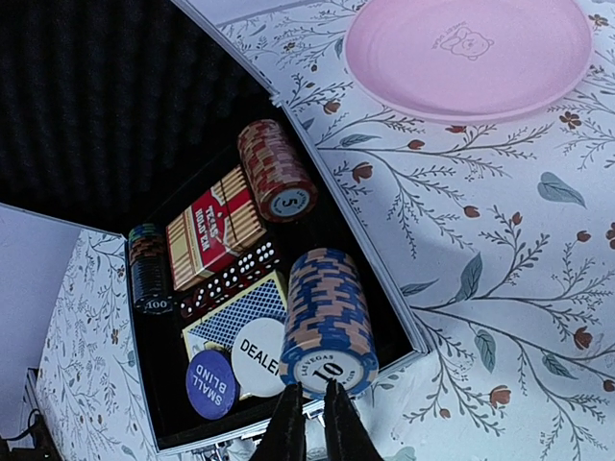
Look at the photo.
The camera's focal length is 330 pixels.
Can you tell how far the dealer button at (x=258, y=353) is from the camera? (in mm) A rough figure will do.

Roughly 177 millimeters.

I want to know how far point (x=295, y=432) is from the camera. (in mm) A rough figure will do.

Roughly 71 millimeters.

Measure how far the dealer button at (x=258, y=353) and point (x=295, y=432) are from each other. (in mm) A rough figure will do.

Roughly 111 millimeters.

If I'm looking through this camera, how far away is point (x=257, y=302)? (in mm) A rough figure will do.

Roughly 195 millimeters.

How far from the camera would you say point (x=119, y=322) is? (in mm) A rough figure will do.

Roughly 306 millimeters.

